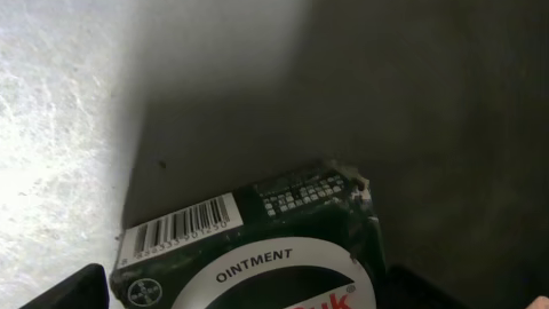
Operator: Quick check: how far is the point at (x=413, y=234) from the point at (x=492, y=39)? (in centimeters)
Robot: roughly 5.9 centimeters
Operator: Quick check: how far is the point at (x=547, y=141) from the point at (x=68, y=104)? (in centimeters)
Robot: roughly 13.2 centimeters
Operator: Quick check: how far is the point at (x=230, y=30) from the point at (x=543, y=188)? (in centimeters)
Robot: roughly 10.4 centimeters
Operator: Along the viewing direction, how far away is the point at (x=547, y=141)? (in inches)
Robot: Looks like 4.5 inches.
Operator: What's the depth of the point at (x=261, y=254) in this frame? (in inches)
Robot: 3.4 inches from the camera.
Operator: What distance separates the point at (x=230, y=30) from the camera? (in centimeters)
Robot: Estimated at 8.8 centimeters.
